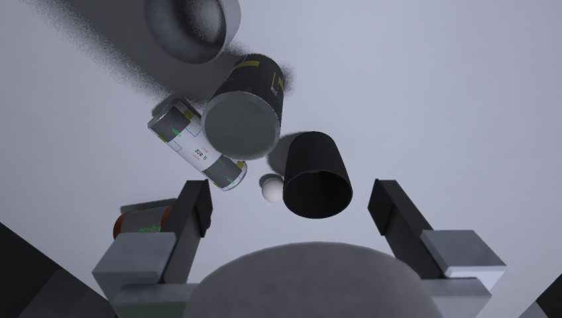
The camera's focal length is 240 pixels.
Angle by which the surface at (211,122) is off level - 0°
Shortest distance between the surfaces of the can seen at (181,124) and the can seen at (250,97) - 5.2 cm
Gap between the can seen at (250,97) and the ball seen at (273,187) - 11.3 cm
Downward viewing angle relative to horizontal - 53°
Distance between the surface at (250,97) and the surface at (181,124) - 14.0 cm
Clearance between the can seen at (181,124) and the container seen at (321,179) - 5.7 cm
